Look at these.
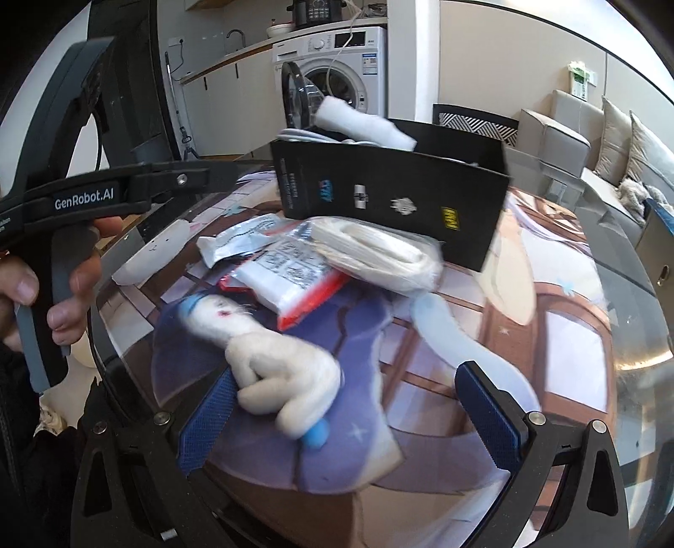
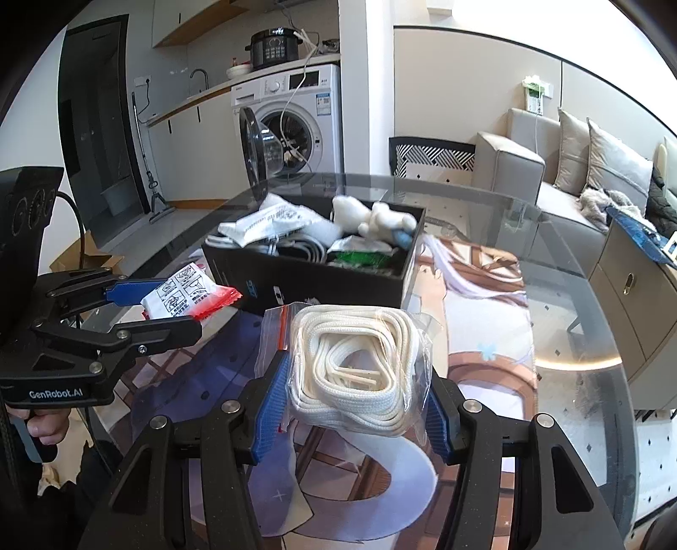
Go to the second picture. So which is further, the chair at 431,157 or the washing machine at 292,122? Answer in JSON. {"answer": "chair"}
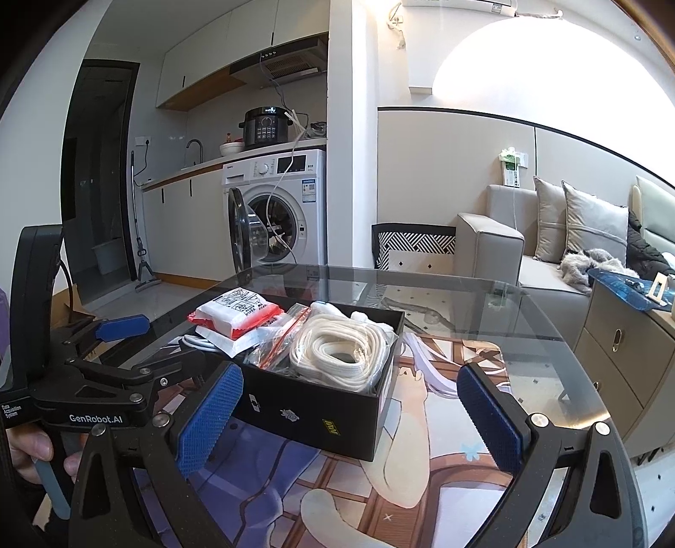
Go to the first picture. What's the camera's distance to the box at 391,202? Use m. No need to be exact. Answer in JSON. {"answer_m": 0.17}
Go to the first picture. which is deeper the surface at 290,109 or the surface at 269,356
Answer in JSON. {"answer": "surface at 290,109"}
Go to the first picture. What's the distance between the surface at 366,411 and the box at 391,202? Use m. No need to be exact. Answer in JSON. {"answer_m": 0.13}
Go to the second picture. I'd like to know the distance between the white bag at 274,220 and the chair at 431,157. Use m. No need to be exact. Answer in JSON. {"answer_m": 1.53}
